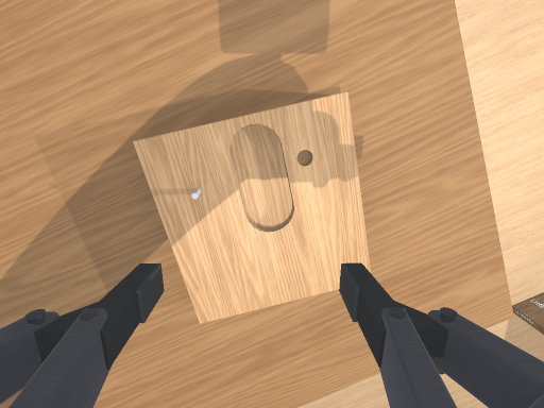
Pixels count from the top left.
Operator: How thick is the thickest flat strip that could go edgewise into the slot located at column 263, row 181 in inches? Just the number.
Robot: 1.5
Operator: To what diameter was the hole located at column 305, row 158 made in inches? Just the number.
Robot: 0.5
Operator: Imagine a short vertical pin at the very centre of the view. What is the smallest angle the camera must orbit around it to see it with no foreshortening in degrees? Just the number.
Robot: 72
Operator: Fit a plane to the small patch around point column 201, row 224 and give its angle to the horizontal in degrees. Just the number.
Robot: 0
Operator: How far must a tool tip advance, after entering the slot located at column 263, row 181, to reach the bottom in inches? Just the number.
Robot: 0.4
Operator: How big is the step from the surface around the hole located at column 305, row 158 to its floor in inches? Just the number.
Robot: 0.4
